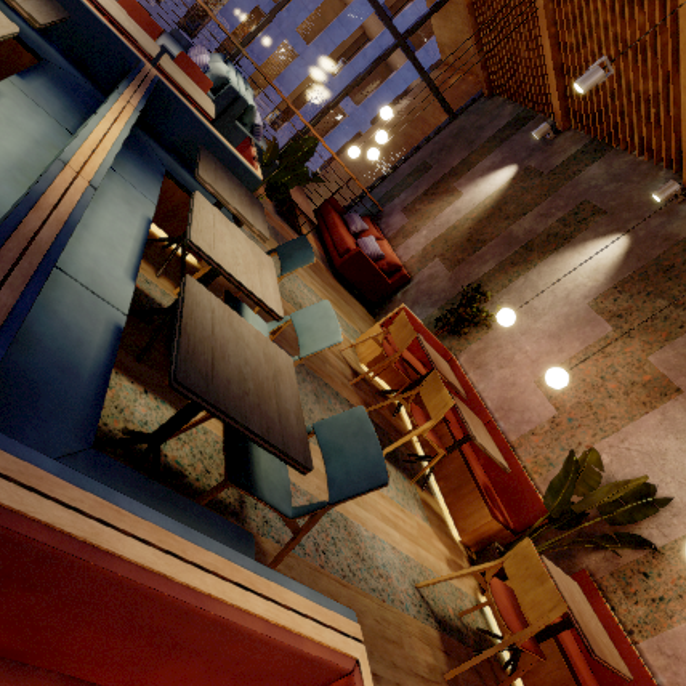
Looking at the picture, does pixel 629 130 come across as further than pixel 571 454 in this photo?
Yes

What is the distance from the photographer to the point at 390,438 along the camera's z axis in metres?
5.39

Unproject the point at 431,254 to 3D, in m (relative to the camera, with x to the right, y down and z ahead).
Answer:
(1.44, -1.51, 8.62)

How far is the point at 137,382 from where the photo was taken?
257 cm

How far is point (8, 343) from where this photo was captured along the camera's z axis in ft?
3.31

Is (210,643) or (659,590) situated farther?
(659,590)

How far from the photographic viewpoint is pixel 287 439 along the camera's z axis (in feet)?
6.04

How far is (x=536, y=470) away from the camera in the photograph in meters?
5.59

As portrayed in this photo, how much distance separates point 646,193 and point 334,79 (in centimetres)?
2223

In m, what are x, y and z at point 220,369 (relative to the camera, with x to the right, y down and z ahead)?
(-0.43, 0.09, 1.74)

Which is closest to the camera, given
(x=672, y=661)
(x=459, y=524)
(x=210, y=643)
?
(x=210, y=643)

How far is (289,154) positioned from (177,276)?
1754 millimetres

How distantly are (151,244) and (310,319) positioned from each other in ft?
4.68

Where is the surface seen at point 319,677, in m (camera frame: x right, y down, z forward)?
(-0.07, 0.80, 1.32)

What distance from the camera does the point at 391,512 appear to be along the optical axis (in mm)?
4275

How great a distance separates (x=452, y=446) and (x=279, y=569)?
2.90 metres

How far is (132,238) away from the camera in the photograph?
8.15ft

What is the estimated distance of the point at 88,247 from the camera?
6.92 feet

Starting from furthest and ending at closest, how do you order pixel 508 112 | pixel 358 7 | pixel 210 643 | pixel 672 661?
pixel 358 7 → pixel 508 112 → pixel 672 661 → pixel 210 643

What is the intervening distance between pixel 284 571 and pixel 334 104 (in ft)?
30.7

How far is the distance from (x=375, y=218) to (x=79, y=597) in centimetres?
1003

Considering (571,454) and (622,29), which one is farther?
(622,29)

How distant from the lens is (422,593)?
3.84m
